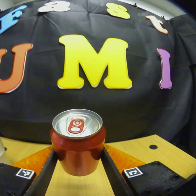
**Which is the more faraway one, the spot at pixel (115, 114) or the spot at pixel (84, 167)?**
the spot at pixel (115, 114)

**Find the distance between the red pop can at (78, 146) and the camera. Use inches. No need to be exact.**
3 inches

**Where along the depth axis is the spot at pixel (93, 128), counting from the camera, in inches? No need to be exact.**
4 inches

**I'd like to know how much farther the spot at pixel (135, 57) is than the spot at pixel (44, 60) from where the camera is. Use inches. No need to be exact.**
4 inches

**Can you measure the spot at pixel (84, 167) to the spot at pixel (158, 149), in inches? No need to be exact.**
23 inches

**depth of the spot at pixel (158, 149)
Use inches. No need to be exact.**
18 inches

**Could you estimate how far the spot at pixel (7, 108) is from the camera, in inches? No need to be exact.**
15 inches

